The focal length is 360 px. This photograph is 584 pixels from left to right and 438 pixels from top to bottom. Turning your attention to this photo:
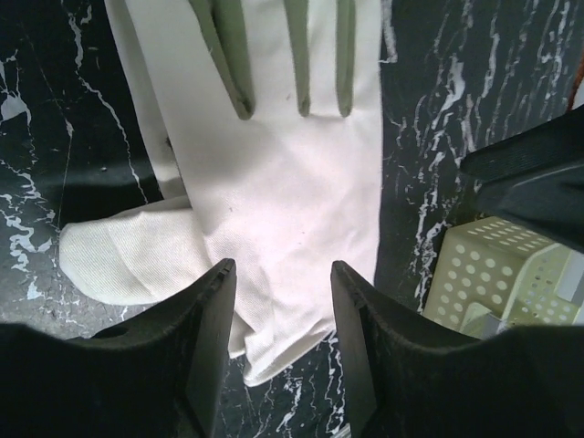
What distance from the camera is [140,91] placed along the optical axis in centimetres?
15.8

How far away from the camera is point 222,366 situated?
0.116 meters

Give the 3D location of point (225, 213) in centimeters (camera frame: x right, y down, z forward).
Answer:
(-2.7, -0.4, 16.5)

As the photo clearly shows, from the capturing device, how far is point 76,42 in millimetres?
141

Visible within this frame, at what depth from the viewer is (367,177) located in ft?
0.751

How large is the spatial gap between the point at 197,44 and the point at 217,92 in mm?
20

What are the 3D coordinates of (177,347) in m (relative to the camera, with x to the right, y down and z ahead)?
(-0.021, 0.024, 0.069)

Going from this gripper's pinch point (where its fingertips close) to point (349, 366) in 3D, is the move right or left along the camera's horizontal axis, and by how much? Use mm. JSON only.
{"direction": "right", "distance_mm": 20}

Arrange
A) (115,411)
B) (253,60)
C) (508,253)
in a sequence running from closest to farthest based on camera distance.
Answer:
(115,411) < (253,60) < (508,253)

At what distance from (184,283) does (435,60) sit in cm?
24.3

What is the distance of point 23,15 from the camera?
129mm

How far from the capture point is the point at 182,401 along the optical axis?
73 mm

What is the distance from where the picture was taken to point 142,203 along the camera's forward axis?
0.586 ft

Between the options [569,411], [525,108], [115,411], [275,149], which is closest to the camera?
[569,411]

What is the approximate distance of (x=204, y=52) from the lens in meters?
0.137

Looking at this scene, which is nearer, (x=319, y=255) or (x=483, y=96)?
(x=319, y=255)

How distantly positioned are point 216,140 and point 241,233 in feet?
0.157

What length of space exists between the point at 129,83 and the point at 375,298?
0.446ft

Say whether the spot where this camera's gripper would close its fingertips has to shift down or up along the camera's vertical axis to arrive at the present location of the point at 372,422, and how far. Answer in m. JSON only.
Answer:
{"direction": "down", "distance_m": 0.025}

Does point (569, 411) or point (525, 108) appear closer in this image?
point (569, 411)

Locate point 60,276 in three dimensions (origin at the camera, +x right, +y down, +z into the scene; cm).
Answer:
(-10.6, 2.6, 16.8)

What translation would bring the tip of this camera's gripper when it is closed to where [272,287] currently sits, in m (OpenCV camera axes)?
(-0.007, 0.022, 0.072)

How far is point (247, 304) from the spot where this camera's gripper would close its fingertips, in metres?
0.053

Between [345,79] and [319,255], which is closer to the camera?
[345,79]

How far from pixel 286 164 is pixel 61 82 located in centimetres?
10.4

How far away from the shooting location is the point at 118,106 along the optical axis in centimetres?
15.7

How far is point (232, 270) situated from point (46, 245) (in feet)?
0.301
